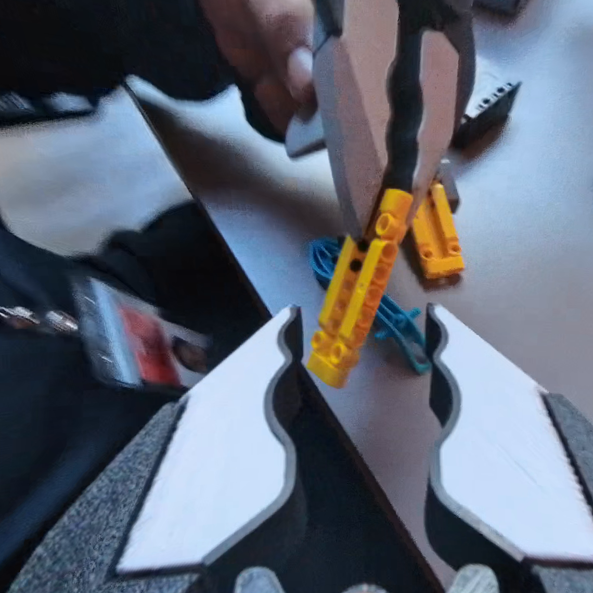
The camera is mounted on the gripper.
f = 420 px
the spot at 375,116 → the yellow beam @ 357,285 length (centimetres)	6
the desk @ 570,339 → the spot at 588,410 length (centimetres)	4
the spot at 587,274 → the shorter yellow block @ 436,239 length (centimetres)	9
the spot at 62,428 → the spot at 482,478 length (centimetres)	20
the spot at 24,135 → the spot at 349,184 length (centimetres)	166
